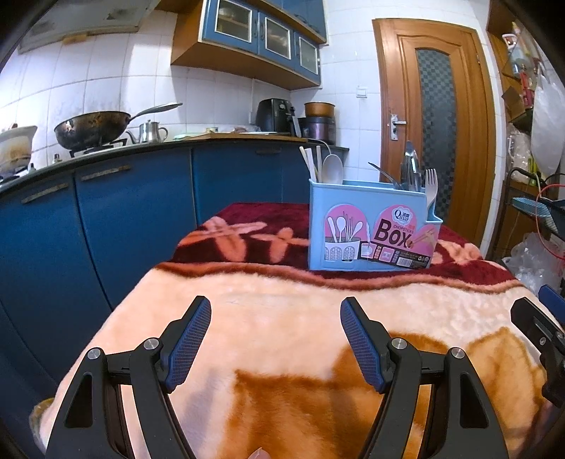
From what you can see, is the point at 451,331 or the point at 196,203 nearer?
the point at 451,331

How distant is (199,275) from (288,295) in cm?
11.1

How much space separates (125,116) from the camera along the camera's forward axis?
52.8cm

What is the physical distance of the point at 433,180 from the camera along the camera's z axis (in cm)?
25.1

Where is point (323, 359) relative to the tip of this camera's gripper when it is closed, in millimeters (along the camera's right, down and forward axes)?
(34, 53, 13)

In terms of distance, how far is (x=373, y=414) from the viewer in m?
0.095

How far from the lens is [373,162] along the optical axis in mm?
1402

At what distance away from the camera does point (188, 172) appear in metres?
0.634

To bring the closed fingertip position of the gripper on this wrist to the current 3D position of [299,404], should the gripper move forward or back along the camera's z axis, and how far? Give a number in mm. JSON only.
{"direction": "back", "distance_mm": 20}

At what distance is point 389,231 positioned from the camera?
23.9cm

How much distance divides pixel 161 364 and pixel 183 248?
27.9 cm

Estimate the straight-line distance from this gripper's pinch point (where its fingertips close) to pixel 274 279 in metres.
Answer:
0.112

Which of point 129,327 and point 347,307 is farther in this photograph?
point 129,327

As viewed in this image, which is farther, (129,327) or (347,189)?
(347,189)

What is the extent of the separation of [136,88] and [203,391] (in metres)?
1.243

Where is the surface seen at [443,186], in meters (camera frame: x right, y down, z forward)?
(1.092, -0.364, 1.101)

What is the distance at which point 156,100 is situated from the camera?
82.7 centimetres

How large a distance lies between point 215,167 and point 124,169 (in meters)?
0.321

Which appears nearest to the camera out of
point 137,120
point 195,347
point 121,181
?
point 195,347

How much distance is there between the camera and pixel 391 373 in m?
0.060

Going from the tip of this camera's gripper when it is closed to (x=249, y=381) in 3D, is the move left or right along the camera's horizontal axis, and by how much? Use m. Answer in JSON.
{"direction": "left", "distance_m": 0.019}

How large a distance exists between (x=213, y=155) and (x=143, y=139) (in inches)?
18.27

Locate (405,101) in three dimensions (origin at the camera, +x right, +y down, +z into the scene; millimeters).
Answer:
(829, -915, 1020)

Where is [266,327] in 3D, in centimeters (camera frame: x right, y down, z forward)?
(-1.0, 7.3, 17.6)

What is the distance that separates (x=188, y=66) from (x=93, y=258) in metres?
1.136

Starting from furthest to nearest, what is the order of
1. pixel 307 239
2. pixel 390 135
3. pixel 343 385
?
pixel 390 135 → pixel 307 239 → pixel 343 385

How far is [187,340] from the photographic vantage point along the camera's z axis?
8.1 cm
